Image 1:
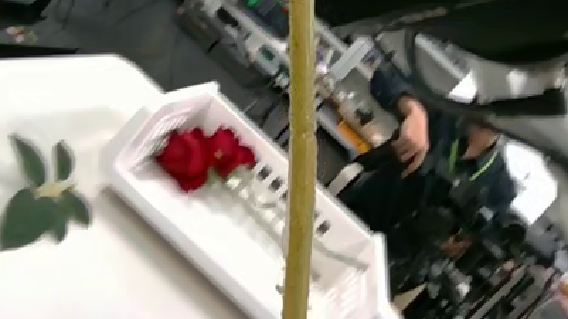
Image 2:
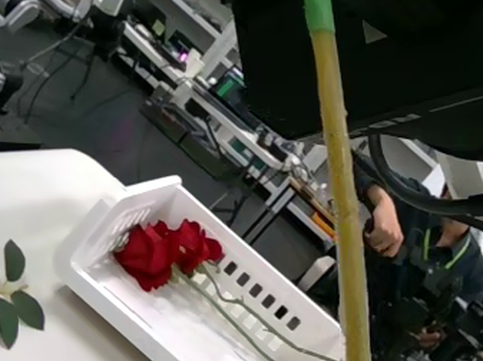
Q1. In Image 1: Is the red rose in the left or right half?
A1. Left.

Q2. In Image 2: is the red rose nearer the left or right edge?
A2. Left.

